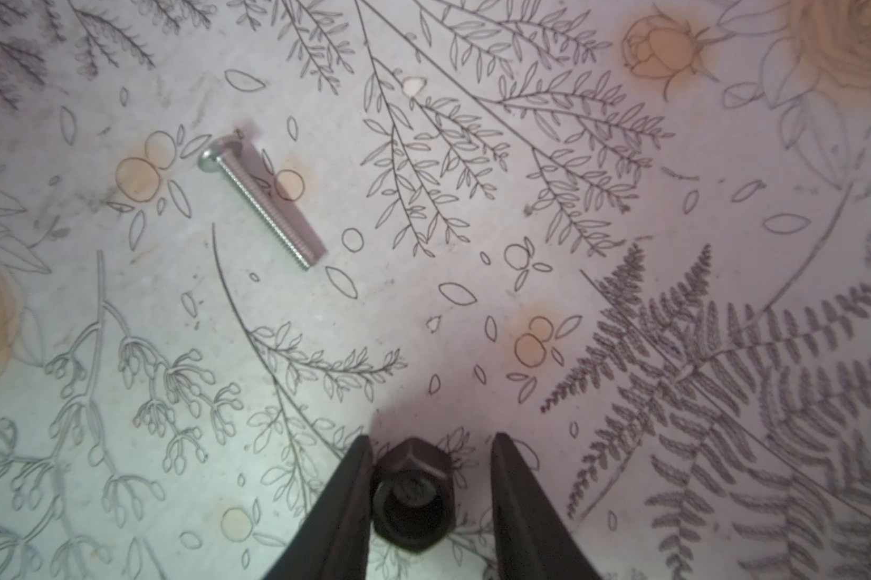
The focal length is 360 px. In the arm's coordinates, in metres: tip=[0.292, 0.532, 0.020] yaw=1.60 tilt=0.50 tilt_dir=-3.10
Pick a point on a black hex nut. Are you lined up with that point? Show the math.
Black hex nut: pixel (413, 477)
Spot straight below the gripper: (433, 460)
Gap right in the picture ≈ -0.005 m
Gap up in the picture ≈ -0.001 m
Picture right, in the arm's axes = (cos(yaw), sin(yaw)) = (cos(1.60), sin(1.60)) = (-0.029, 1.000)
Picture up, in the arm's axes = (-sin(yaw), cos(yaw)) = (-1.000, -0.029)
Move = gap right × picture right + gap up × picture up = -0.005 × (-0.029, 1.000) + (-0.001) × (-1.000, -0.029) = (0.001, -0.005) m
New position = tip + move = (0.292, 0.532) + (0.001, -0.005) = (0.293, 0.527) m
Length of the move = √(0.001² + (-0.005)²) = 0.005 m
Lined up (within 0.02 m)? 0.005 < 0.02, so yes
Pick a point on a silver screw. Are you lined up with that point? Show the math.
Silver screw: pixel (220, 156)
Spot straight below the gripper: (433, 460)
Gap right in the picture ≈ -0.058 m
Gap up in the picture ≈ 0.076 m
Picture right, in the arm's axes = (cos(yaw), sin(yaw)) = (cos(1.60), sin(1.60)) = (-0.029, 1.000)
Picture up, in the arm's axes = (-sin(yaw), cos(yaw)) = (-1.000, -0.029)
Move = gap right × picture right + gap up × picture up = -0.058 × (-0.029, 1.000) + 0.076 × (-1.000, -0.029) = (-0.074, -0.060) m
New position = tip + move = (0.292, 0.532) + (-0.074, -0.060) = (0.218, 0.472) m
Length of the move = √((-0.074)² + (-0.060)²) = 0.095 m
Lined up (within 0.02 m)? 0.095 ≥ 0.02, so no
